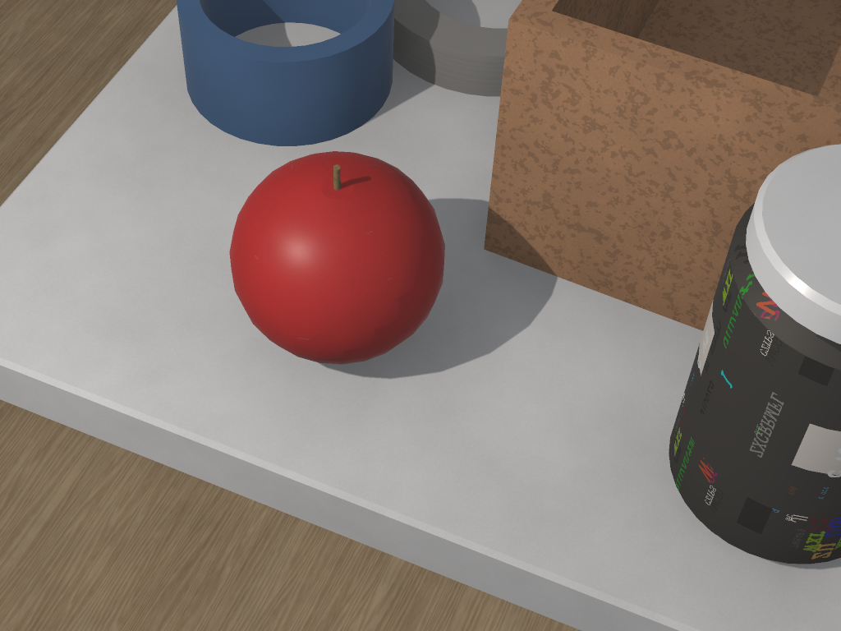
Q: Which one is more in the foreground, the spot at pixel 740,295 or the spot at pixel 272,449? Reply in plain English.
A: Should be the spot at pixel 740,295.
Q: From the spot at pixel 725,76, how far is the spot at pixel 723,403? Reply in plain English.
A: Estimated: 112 mm.
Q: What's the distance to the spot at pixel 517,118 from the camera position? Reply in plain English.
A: That's 517 mm.
